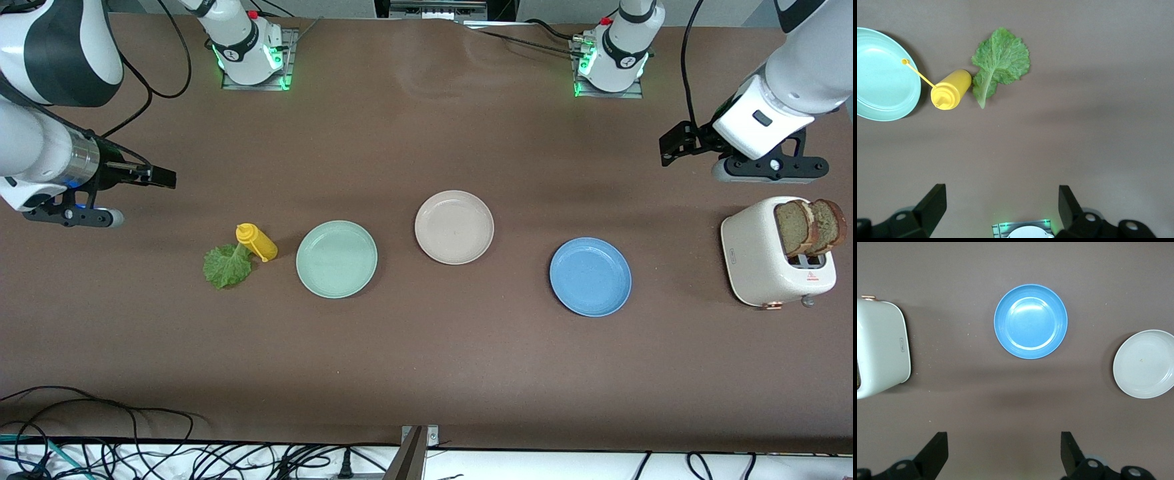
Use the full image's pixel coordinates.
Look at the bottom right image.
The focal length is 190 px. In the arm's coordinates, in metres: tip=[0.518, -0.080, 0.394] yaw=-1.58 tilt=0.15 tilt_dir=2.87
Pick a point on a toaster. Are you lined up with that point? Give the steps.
Toaster: pixel (879, 348)
Where the gripper would land: (1018, 353)
Offset right in the image ≈ -0.313 m
Offset up in the image ≈ 0.036 m
Image right, in the arm's axes = (cos(yaw), sin(yaw)) = (cos(-1.58), sin(-1.58)) = (-0.009, -1.000)
Image up, in the arm's axes = (-sin(yaw), cos(yaw)) = (1.000, -0.009)
Move = offset right × image right + offset up × image up = -0.313 × (-0.009, -1.000) + 0.036 × (1.000, -0.009) = (0.039, 0.313) m
Goal = tip + move = (0.518, -0.080) + (0.039, 0.313) = (0.557, 0.233) m
Distance to move = √(0.039² + 0.313²) = 0.315 m
Lined up (within 0.02 m)? 0.315 ≥ 0.02, so no
